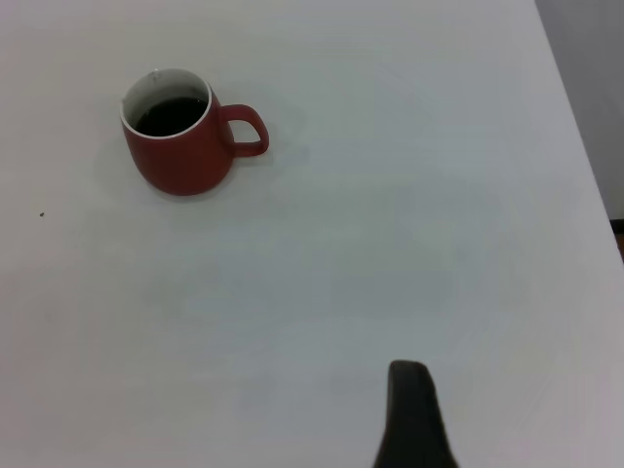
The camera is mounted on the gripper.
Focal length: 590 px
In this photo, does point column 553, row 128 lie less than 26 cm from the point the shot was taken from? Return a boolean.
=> false
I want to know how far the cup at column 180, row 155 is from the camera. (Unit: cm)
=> The cup at column 180, row 155 sits about 50.5 cm away.
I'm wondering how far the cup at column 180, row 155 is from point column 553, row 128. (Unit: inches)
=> I get 14.7 in.
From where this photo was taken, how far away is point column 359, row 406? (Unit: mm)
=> Looks like 476 mm.
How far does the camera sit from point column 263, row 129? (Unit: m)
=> Maybe 0.556 m.
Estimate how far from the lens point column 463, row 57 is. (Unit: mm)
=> Approximately 658 mm.
